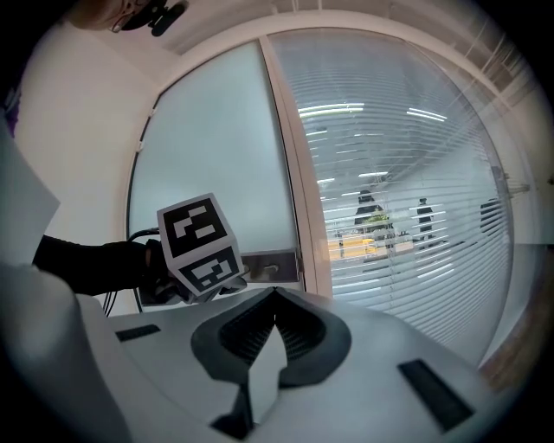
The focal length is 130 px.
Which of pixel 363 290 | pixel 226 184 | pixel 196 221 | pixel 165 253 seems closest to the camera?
pixel 165 253

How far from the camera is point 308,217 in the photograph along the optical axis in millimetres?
278

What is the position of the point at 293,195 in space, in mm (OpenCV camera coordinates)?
(38, -58, 294)

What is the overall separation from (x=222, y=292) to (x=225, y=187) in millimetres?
278

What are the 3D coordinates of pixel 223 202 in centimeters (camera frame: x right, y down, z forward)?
(-15.0, -5.5, 35.5)

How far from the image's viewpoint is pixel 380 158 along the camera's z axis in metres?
0.268

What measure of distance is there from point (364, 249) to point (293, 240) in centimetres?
16.7

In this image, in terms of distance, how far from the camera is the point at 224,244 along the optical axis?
0.112 metres

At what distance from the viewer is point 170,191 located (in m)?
0.400

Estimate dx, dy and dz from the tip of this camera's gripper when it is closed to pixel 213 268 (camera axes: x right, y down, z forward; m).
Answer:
(-0.054, -0.007, 0.009)

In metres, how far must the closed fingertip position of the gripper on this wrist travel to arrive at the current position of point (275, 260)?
0.162

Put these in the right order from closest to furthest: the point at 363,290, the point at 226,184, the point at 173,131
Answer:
the point at 363,290, the point at 226,184, the point at 173,131

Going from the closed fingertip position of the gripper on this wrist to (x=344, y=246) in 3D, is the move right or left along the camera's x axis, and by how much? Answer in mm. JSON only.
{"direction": "right", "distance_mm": 158}

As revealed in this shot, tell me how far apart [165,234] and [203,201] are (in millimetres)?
51

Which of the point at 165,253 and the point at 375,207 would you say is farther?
the point at 375,207

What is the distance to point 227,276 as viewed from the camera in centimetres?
13.4

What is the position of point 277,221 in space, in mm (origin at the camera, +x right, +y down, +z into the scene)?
(2, 0, 321)

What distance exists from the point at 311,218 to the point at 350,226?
0.093m

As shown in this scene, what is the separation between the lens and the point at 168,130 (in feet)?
1.499

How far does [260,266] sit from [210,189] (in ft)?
0.891

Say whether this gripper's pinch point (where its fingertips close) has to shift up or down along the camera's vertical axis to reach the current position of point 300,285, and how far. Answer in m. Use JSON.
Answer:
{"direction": "down", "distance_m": 0.094}

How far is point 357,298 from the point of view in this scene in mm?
251

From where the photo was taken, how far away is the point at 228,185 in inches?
13.95

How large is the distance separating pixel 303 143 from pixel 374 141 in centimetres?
20.2

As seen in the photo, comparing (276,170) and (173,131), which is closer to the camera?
(276,170)

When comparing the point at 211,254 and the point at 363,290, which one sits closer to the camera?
the point at 211,254

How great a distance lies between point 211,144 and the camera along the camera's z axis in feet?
1.247
